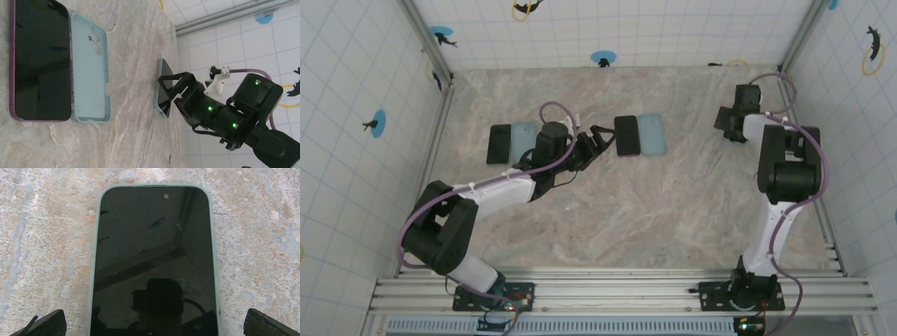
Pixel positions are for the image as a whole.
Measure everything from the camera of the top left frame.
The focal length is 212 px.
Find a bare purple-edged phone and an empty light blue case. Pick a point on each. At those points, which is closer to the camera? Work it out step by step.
Bare purple-edged phone: at (40, 51), depth ~ 22.8 cm
Empty light blue case: at (90, 68), depth ~ 30.7 cm
Comparison: 22.8 < 30.7
Closer: bare purple-edged phone
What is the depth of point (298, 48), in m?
0.595
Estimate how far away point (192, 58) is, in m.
0.748
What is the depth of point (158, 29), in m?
0.575
